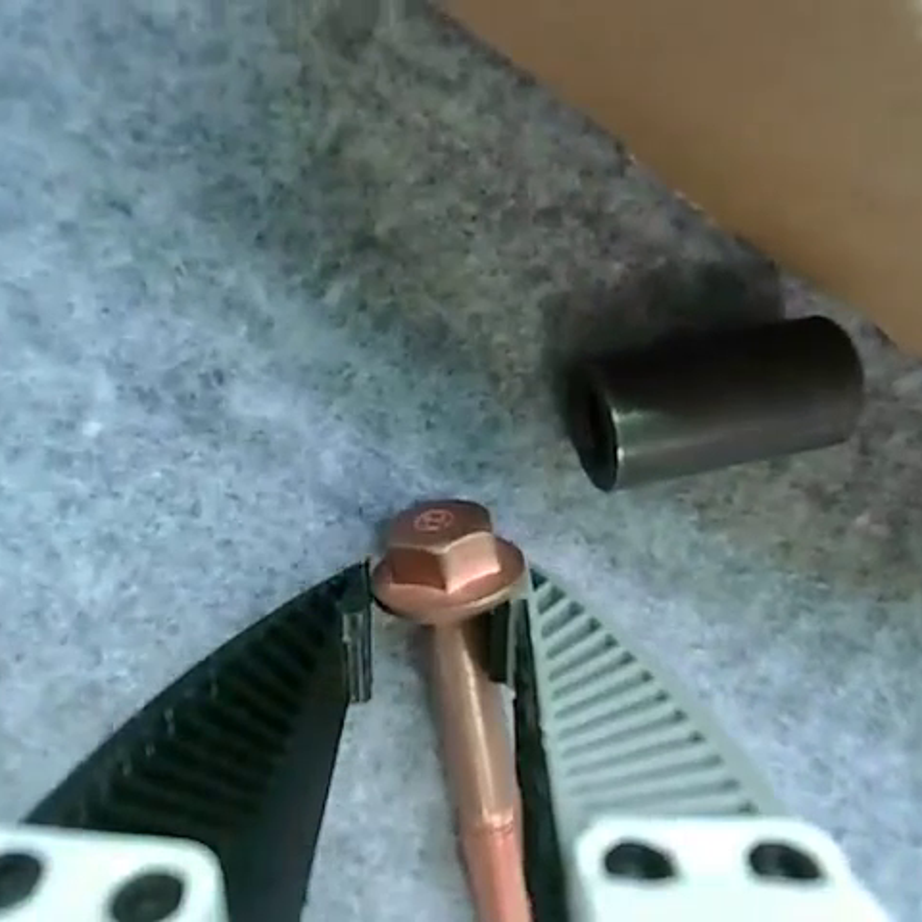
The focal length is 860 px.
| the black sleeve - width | 1.8 cm |
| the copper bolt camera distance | 10.7 cm |
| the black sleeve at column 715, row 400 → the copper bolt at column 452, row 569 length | 3.8 cm |
